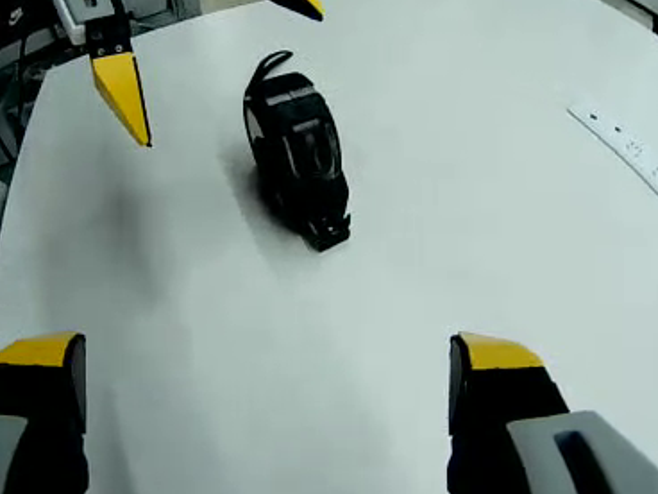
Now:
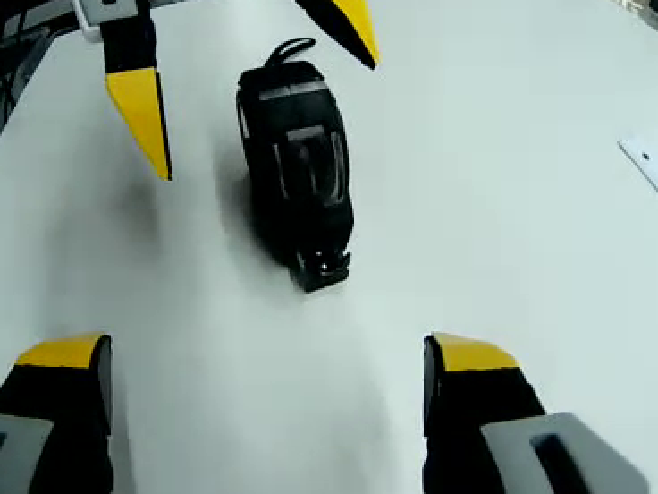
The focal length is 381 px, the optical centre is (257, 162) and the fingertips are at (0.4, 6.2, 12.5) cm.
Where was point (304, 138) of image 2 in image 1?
[306, 129]
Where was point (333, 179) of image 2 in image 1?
[330, 160]
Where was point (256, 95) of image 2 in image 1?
[264, 102]
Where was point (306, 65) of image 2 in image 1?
[298, 75]
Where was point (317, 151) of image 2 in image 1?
[317, 138]
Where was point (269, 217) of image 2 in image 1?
[281, 196]
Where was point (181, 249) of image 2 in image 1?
[202, 237]
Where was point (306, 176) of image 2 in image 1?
[311, 157]
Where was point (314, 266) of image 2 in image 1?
[323, 229]
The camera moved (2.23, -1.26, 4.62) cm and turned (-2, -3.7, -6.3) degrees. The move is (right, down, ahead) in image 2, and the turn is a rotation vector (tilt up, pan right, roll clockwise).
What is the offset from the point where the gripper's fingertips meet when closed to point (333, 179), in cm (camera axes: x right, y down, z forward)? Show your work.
Same point in image 1: (330, 160)
Lens distortion: small
Without the rotation = (330, 160) rotated by (2, 3.7, 6.3) degrees = (356, 156)
Disparity in x = 356 - 333 = 23 px
Pixels from centre = 356 - 257 = 99 px
Depth = (focal length × move right - pixels from centre × move ahead) / disparity = (381 × 2.23 - 99 × 4.62) / 23 = (849.63 - 457.38) / 23 = 392.25 / 23 = 17.1 cm
Right of the camera = (x - centre x) × depth / focal length = (333 - 257) × 17.1 / 381 = 3.4 cm
Down from the camera = (y - centre y) × depth / focal length = (179 - 162) × 17.1 / 381 = 0.8 cm
From the fingertips = (right, down, depth) - fingertips = (3.4, 0.8, 17.1) - (0.4, 6.2, 12.5) = (3.0, -5.4, 4.6) cm
Would the fingertips close on that exact spot? no
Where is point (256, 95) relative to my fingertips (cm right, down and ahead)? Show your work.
Same point in image 1: (264, 102)
Lens distortion: small
Without the rotation = (264, 102) rotated by (2, 3.7, 6.3) degrees = (296, 91)
Disparity in x = 296 - 256 = 40 px
Pixels from centre = 296 - 257 = 39 px
Depth = (focal length × move right - pixels from centre × move ahead) / disparity = (381 × 2.23 - 39 × 4.62) / 40 = (849.63 - 180.18) / 40 = 669.45 / 40 = 16.7 cm
Right of the camera = (x - centre x) × depth / focal length = (256 - 257) × 16.7 / 381 = 0.0 cm
Down from the camera = (y - centre y) × depth / focal length = (95 - 162) × 16.7 / 381 = -2.9 cm
From the fingertips = (right, down, depth) - fingertips = (0.0, -2.9, 16.7) - (0.4, 6.2, 12.5) = (-0.4, -9.1, 4.2) cm
Would the fingertips close on that exact spot? no
